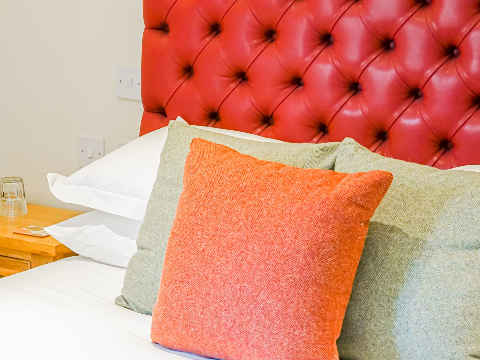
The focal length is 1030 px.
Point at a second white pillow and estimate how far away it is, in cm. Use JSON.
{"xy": [99, 236], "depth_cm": 241.4}
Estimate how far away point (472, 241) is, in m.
1.881
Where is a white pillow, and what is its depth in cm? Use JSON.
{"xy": [124, 175], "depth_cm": 234.4}
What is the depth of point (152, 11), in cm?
254.0
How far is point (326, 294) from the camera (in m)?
1.825
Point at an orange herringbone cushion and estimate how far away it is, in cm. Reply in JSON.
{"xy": [264, 262], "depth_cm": 183.3}
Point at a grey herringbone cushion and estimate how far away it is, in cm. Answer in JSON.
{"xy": [172, 192], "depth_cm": 212.2}
